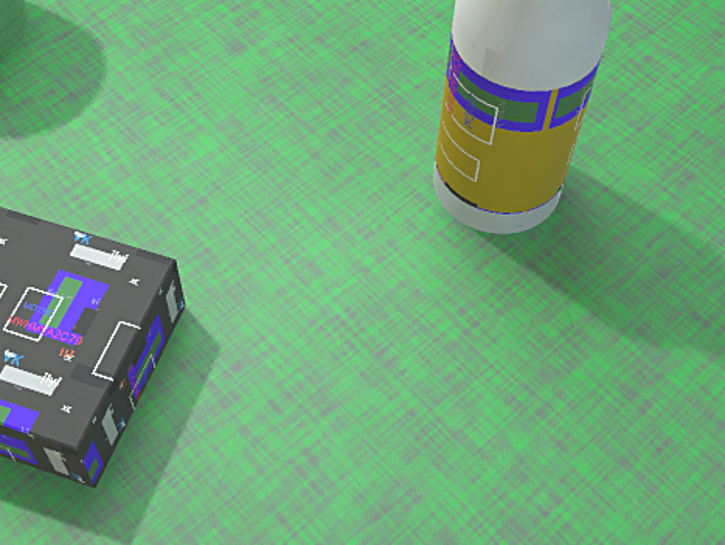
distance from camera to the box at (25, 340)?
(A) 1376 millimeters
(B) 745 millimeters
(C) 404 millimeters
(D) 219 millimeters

(C) 404 millimeters

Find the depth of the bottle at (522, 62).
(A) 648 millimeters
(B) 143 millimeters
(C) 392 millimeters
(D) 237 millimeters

(C) 392 millimeters

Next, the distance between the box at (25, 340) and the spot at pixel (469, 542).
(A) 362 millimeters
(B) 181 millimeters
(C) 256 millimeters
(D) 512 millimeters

(B) 181 millimeters

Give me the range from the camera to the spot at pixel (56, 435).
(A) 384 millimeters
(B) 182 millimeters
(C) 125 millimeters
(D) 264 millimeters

(A) 384 millimeters

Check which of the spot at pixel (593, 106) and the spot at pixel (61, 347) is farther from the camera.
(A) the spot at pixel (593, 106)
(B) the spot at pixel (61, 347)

(A) the spot at pixel (593, 106)

